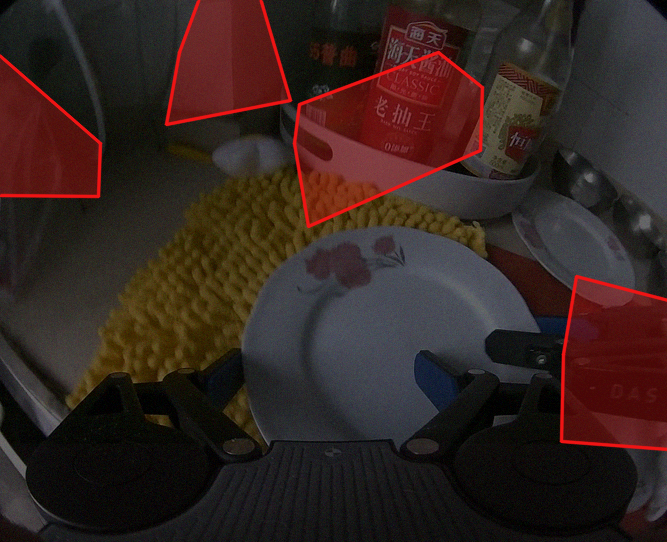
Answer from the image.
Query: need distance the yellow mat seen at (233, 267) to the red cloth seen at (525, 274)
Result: I'd say 9.2 inches.
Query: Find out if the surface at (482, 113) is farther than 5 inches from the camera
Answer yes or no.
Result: yes
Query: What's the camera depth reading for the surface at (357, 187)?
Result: Looks like 9.0 inches.
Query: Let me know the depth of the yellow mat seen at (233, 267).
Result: About 7.5 inches from the camera.
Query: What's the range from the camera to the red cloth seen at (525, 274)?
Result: 9.1 inches from the camera.
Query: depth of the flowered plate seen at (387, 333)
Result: It's roughly 6.3 inches from the lens.
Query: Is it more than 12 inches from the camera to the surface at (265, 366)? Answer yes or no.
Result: no
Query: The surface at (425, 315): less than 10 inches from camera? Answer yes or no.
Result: yes
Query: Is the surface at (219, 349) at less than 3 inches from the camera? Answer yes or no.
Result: no
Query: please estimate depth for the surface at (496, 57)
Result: About 6.2 inches.
